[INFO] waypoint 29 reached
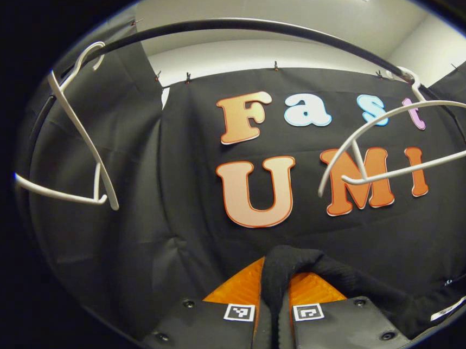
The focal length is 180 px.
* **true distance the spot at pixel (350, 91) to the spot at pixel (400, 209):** 74.5cm.
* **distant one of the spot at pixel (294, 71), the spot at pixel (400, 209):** The spot at pixel (294, 71).
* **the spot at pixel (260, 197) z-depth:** 68.0cm.
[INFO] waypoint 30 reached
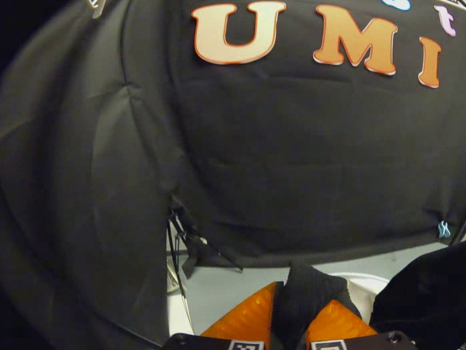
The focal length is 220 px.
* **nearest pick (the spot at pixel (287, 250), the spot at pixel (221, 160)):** The spot at pixel (221, 160).
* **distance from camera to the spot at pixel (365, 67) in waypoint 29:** 74.8cm.
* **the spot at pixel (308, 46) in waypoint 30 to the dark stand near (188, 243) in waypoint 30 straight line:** 99.8cm.
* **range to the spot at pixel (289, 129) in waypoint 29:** 70.8cm.
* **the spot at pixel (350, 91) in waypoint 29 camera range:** 67.7cm.
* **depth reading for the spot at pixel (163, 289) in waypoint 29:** 50.0cm.
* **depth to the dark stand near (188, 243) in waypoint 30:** 90.0cm.
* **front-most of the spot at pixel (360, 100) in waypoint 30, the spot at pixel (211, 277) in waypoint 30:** The spot at pixel (360, 100) in waypoint 30.
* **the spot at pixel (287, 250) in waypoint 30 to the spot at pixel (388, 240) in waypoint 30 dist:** 54.2cm.
